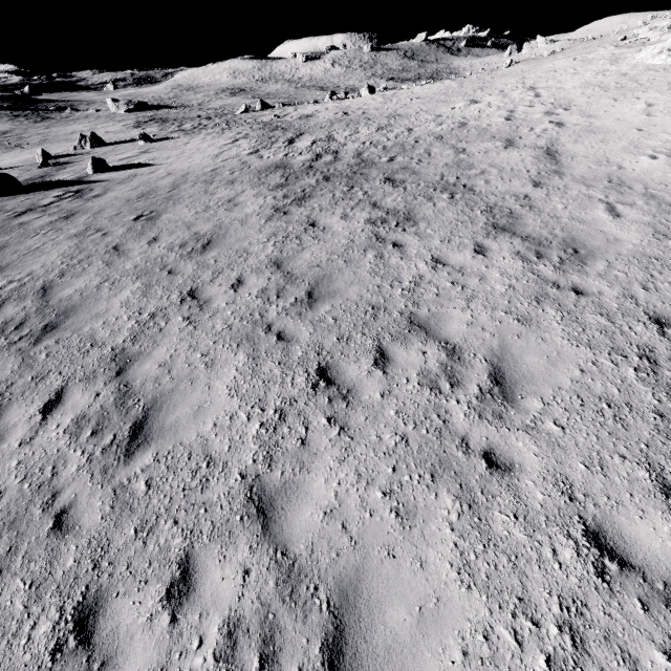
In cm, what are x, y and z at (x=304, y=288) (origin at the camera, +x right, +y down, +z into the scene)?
(-70, -106, 764)

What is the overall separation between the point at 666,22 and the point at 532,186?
21.3 m

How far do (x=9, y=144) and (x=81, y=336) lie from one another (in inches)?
1761

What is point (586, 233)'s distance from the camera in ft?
25.8

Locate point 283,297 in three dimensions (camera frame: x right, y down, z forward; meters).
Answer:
(-1.16, -0.85, 7.47)

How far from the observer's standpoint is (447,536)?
3.94 meters

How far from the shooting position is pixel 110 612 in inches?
148

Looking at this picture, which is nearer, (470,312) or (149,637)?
(149,637)

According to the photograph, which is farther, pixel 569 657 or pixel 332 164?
pixel 332 164

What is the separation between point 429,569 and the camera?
3738 millimetres

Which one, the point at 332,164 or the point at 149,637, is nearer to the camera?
the point at 149,637

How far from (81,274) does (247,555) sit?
28.3 ft

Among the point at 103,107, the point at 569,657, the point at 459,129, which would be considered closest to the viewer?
the point at 569,657

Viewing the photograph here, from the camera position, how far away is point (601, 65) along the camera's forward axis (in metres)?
18.8

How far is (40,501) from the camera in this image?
470cm

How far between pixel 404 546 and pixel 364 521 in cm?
53

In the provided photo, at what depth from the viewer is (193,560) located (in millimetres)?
4051

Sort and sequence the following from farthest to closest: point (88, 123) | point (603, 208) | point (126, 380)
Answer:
point (88, 123)
point (603, 208)
point (126, 380)

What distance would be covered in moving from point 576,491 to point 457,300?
3.81 metres

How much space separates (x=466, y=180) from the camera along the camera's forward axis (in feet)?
36.4

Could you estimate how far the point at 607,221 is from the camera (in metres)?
8.08

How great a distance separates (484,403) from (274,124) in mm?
29206

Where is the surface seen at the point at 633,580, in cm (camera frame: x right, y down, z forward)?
(309, 254, 348)
